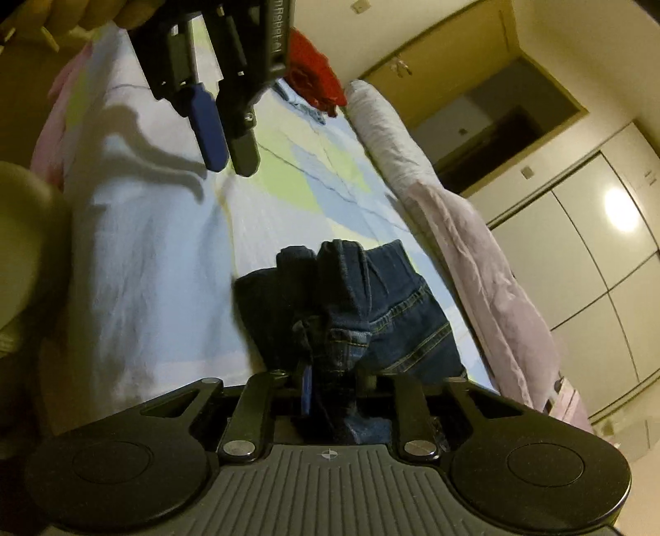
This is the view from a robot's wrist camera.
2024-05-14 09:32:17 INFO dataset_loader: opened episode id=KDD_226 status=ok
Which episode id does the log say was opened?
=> The log says episode KDD_226 was opened.
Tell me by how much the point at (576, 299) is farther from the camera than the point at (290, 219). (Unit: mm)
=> 1413 mm.
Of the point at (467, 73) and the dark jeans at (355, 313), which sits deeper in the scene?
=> The point at (467, 73).
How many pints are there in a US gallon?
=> Eight pints
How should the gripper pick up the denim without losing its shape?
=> Grip it firmly through several layers of fabric and lift slowly so it doesn't unfold.
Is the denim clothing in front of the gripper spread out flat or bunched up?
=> It is folded and bunched up rather than spread out flat.
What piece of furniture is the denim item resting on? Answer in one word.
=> Bed
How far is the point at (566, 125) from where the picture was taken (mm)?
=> 1638 mm.
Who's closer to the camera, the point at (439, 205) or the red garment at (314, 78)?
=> The red garment at (314, 78).
